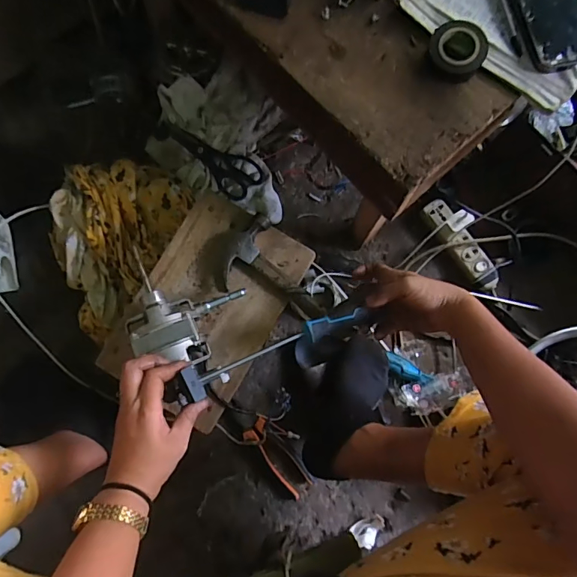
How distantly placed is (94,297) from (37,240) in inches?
7.01

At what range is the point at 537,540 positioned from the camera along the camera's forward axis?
363mm

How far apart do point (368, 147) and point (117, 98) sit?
0.536 m

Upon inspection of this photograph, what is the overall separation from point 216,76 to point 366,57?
0.350 metres

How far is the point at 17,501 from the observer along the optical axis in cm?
44.4

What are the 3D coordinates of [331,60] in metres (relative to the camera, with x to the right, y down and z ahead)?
(0.047, -0.249, 0.470)

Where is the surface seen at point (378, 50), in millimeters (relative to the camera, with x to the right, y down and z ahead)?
(100, -262, 474)

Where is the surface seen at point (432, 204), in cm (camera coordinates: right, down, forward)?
(25.2, -14.7, 75.5)

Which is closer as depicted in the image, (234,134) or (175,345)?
(175,345)

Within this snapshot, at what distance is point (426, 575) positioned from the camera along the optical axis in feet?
1.274

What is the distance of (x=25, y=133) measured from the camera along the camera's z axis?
0.836m

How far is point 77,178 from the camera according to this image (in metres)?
0.683

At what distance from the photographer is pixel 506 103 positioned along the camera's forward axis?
46.3 centimetres

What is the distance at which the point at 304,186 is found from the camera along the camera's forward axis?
790mm

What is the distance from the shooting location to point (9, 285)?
2.373ft

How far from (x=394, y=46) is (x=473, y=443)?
44.0 cm

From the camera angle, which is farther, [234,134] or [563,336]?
[234,134]

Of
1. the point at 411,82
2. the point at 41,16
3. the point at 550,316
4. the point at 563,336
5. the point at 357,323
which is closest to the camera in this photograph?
the point at 411,82

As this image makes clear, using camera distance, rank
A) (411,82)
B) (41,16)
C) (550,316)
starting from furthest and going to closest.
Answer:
(550,316) → (41,16) → (411,82)

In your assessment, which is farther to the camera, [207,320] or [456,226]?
[456,226]

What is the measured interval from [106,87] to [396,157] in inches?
22.23

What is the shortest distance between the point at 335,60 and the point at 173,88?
38.1 centimetres

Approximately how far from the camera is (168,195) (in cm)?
69.1
